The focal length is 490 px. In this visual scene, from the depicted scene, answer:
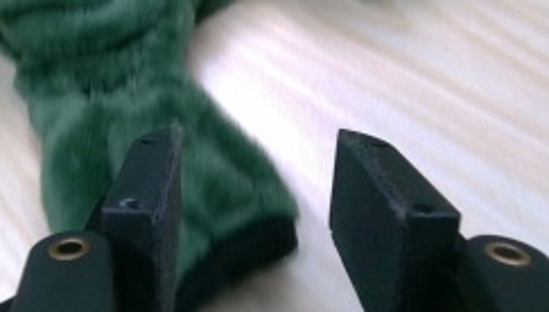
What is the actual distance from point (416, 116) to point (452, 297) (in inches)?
4.36

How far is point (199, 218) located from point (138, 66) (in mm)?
60

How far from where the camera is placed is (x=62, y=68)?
0.162 m

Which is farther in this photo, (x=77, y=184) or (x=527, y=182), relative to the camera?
(x=527, y=182)

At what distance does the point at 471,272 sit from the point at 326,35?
141 mm

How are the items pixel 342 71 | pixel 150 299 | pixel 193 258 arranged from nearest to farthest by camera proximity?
pixel 150 299
pixel 193 258
pixel 342 71

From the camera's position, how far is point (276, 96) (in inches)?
7.16

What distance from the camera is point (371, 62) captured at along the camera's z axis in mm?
188

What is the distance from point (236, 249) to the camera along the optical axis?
0.135 meters

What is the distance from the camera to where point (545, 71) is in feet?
0.606

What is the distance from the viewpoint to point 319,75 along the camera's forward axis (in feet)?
0.609

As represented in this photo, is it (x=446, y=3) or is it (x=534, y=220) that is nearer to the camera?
(x=534, y=220)

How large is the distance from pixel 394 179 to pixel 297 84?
10.7cm

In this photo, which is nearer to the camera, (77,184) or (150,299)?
(150,299)

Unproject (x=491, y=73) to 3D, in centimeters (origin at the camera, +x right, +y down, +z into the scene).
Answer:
(7.6, -3.0, 18.5)

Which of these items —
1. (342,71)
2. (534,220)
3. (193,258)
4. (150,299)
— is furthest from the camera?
(342,71)

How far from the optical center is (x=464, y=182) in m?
0.165

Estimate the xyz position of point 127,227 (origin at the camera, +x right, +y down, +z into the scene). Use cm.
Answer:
(-2.1, 1.0, 6.9)

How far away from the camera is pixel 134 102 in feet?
0.513

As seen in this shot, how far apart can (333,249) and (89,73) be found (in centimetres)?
9.9

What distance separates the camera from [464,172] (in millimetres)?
166

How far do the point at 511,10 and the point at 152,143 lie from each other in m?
0.166

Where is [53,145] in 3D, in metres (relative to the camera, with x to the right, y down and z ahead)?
(-0.067, -0.003, 0.142)
